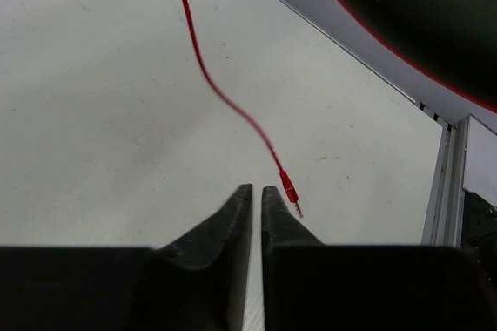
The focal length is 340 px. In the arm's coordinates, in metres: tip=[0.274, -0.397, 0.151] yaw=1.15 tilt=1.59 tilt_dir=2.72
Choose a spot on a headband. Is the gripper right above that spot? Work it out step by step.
Headband: pixel (433, 21)
Going straight down, the gripper lands at: (182, 288)
Offset right in the picture ≈ 0.023 m
Offset up in the picture ≈ 0.020 m
Picture right, in the arm's axes = (cos(yaw), sin(yaw)) = (cos(1.15), sin(1.15)) = (0.408, 0.913)
Picture up, in the arm's axes = (-sin(yaw), cos(yaw)) = (-0.913, 0.408)
Move = offset right * picture right + offset up * picture up = 0.023 * (0.408, 0.913) + 0.020 * (-0.913, 0.408) = (-0.009, 0.029) m
Goal = tip + move = (0.274, -0.397) + (-0.009, 0.029) = (0.265, -0.368) m
Distance to move = sqrt((-0.009)^2 + 0.029^2) = 0.030 m
Lined up (within 0.02 m)? 0.030 >= 0.02, so no
